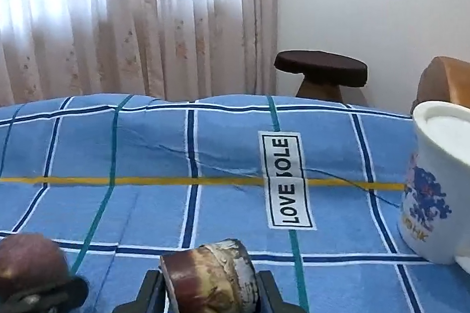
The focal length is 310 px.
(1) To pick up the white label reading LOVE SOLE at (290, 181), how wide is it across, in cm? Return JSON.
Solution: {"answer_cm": 3.6}
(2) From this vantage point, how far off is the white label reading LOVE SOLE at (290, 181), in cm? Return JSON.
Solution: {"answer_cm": 24.9}
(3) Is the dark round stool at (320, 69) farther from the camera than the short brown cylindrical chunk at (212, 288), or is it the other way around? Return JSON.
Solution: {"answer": "dark round stool"}
